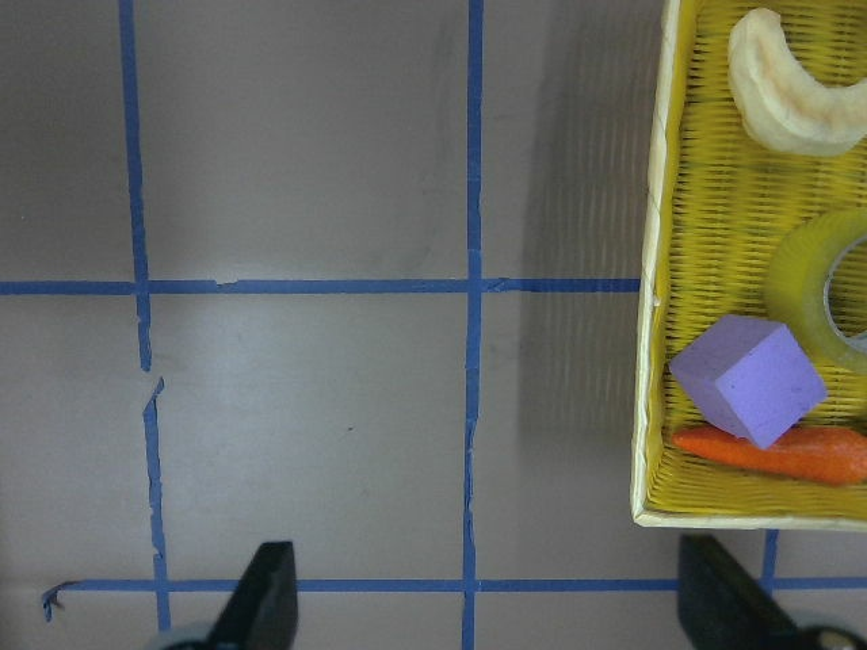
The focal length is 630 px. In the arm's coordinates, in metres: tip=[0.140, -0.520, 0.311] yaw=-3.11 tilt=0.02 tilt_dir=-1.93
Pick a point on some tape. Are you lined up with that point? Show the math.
Tape: at (805, 263)
Spot straight below the gripper: (452, 368)
Gap right in the image ≈ 0.232 m
Gap up in the image ≈ 0.072 m
Image right, in the arm's axes = (cos(yaw), sin(yaw)) = (cos(-3.11), sin(-3.11)) = (-1.000, -0.032)
Image up, in the arm's axes = (-sin(yaw), cos(yaw)) = (0.032, -1.000)
Move = gap right × image right + gap up × image up = 0.232 × (-1.000, -0.032) + 0.072 × (0.032, -1.000) = (-0.230, -0.079) m
Target = tip + move = (0.140, -0.520) + (-0.230, -0.079) = (-0.090, -0.599) m
Distance to move = √((-0.230)² + (-0.079)²) = 0.243 m
Lined up (within 0.02 m)? 0.243 ≥ 0.02, so no
